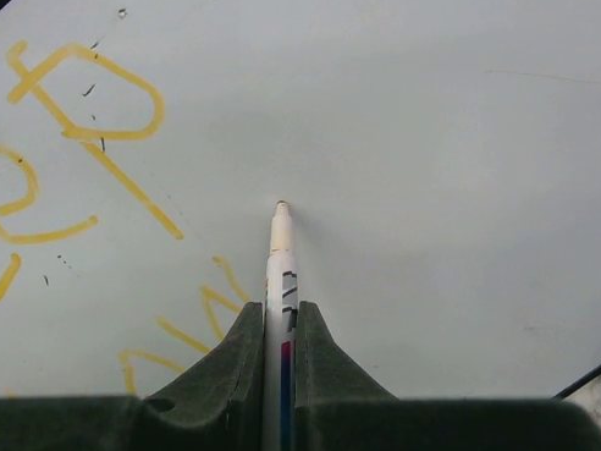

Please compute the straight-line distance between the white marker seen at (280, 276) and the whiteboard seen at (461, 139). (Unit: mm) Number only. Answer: 94
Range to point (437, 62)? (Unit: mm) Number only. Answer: 179
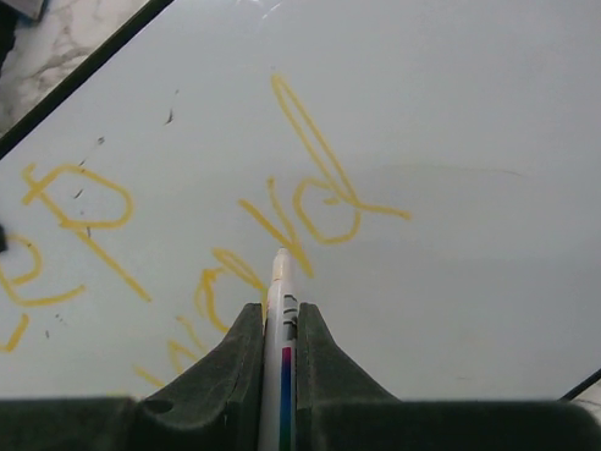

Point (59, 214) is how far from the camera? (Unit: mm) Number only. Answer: 220
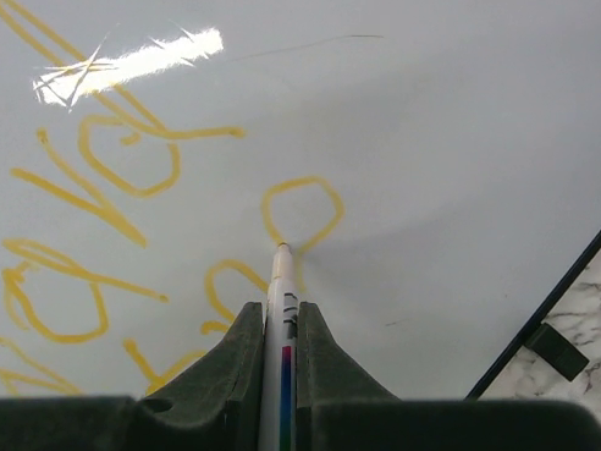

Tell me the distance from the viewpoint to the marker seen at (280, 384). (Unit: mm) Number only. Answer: 108
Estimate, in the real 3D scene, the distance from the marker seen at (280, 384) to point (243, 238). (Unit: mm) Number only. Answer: 81
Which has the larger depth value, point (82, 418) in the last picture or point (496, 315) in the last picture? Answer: point (496, 315) in the last picture
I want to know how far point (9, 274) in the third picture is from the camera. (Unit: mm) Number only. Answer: 172
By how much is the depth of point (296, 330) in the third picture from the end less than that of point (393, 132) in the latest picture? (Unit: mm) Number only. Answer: 56
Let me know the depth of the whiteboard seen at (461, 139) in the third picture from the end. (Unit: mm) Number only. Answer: 190
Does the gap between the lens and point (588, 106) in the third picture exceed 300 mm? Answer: no
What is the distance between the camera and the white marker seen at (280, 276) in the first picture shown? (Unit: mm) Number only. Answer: 150
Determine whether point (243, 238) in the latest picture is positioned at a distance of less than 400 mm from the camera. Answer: yes
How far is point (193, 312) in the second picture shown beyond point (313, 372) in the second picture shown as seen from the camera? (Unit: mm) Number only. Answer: 150
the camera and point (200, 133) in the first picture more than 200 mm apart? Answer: no
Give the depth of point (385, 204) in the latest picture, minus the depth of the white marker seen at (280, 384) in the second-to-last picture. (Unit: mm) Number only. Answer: 77
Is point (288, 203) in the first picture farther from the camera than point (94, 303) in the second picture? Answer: no
